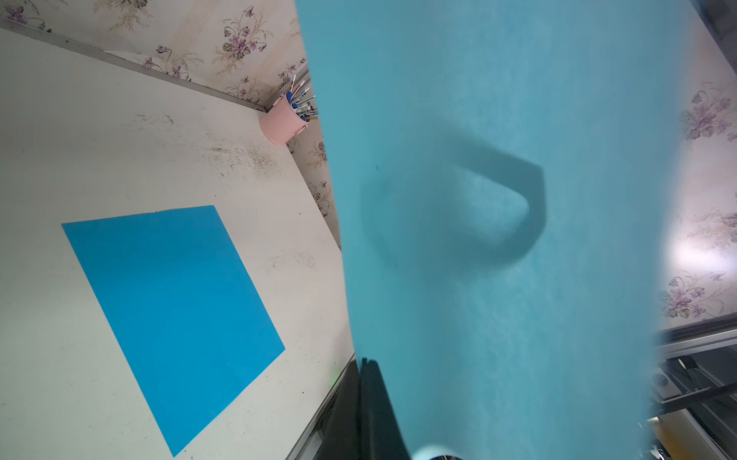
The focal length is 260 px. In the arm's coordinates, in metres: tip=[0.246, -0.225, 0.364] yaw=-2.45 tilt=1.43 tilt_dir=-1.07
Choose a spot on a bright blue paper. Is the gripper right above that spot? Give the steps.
Bright blue paper: pixel (162, 265)
Spot straight below the gripper: below the picture
Gap right in the picture ≈ -0.029 m
Gap up in the picture ≈ 0.220 m
Picture right, in the arm's axes = (cos(yaw), sin(yaw)) = (cos(-2.45), sin(-2.45)) = (-0.770, -0.638)
Picture up, in the arm's axes = (-sin(yaw), cos(yaw)) = (0.638, -0.770)
Move = gap right * picture right + gap up * picture up = -0.029 * (-0.770, -0.638) + 0.220 * (0.638, -0.770) = (0.163, -0.151) m
Target = tip + move = (0.246, -0.225) + (0.163, -0.151) = (0.409, -0.376) m
Distance to move = sqrt(0.163^2 + (-0.151)^2) = 0.222 m
Lined up (within 0.02 m)? 0.222 >= 0.02, so no
